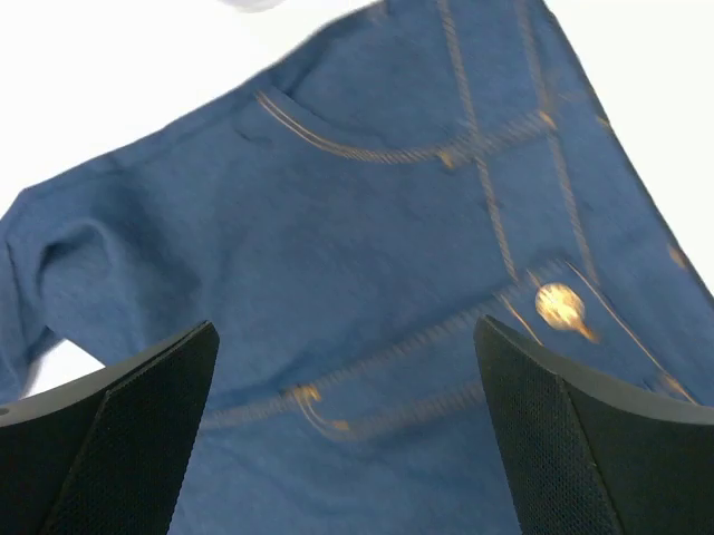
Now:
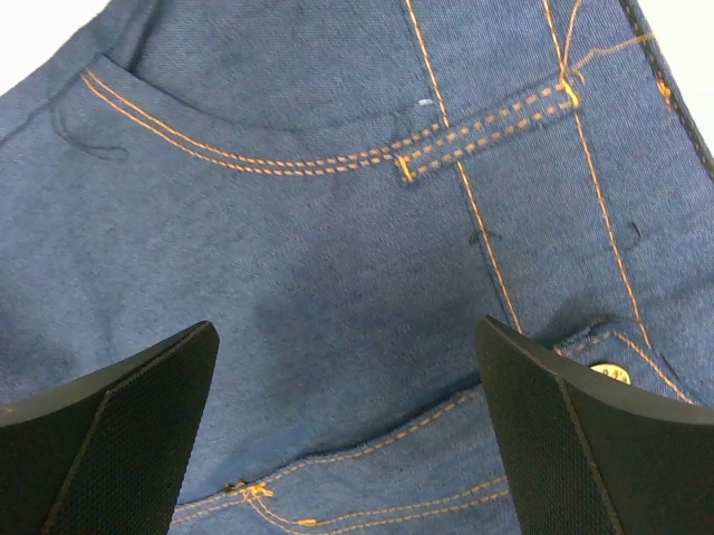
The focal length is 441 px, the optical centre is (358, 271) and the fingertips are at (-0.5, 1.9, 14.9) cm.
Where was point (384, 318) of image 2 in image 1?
[423, 253]
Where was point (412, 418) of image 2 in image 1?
[432, 330]
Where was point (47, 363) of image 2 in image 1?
[181, 280]
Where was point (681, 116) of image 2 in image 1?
[615, 139]
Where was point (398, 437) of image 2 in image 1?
[421, 343]
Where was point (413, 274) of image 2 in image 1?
[445, 225]
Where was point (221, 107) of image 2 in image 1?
[339, 119]
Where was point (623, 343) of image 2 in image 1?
[576, 275]
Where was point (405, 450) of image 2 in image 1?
[424, 353]
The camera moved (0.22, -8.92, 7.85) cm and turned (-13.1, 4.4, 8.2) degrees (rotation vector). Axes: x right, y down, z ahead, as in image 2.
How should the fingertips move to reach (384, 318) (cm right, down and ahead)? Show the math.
Same point in image 1: (423, 253)
Lens distortion: small
Without the rotation = (423, 253) rotated by (13.1, -4.4, -8.2) degrees = (380, 143)
Disparity in y = 143 - 318 = -175 px
Pixels from centre = 143 - 271 = -128 px
Depth = (focal length * move down - pixels from centre * move ahead) / disparity = (441 * (-8.92) - (-128) * 7.85) / (-175) = (-3933.72 - (-1004.8)) / (-175) = -2928.92 / (-175) = 16.7 cm
Right of the camera = (x - centre x) * depth / focal length = (384 - 358) * 16.7 / 441 = 1.0 cm
Down from the camera = (y - centre y) * depth / focal length = (318 - 271) * 16.7 / 441 = 1.8 cm
From the fingertips = (right, down, depth) - fingertips = (1.0, 1.8, 16.7) - (-0.5, 1.9, 14.9) = (1.5, -0.1, 1.8) cm
Would the fingertips close on that exact spot? maybe
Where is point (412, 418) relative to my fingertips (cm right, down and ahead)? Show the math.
Same point in image 1: (432, 330)
Lens distortion: small
Without the rotation = (432, 330) rotated by (13.1, -4.4, -8.2) degrees = (398, 220)
Disparity in y = 220 - 418 = -198 px
Pixels from centre = 220 - 271 = -51 px
Depth = (focal length * move down - pixels from centre * move ahead) / disparity = (441 * (-8.92) - (-51) * 7.85) / (-198) = (-3933.72 - (-400.35)) / (-198) = -3533.37 / (-198) = 17.8 cm
Right of the camera = (x - centre x) * depth / focal length = (412 - 358) * 17.8 / 441 = 2.2 cm
Down from the camera = (y - centre y) * depth / focal length = (418 - 271) * 17.8 / 441 = 5.9 cm
From the fingertips = (right, down, depth) - fingertips = (2.2, 5.9, 17.8) - (-0.5, 1.9, 14.9) = (2.7, 4.0, 2.9) cm
Would the fingertips close on that exact spot? no
